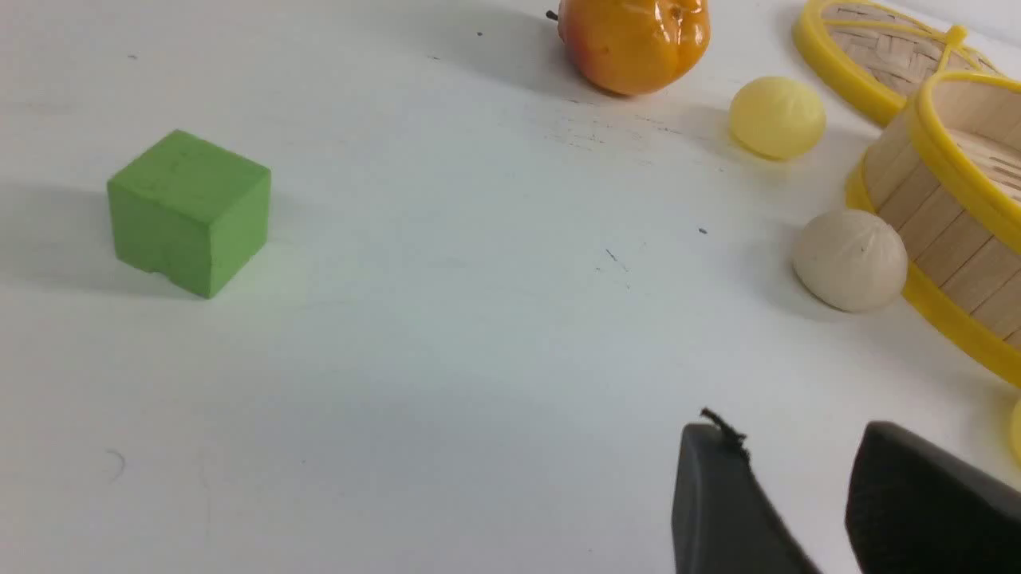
I'm wondering whether the green cube is less wide than 4 inches. Answer in JSON.
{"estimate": true}
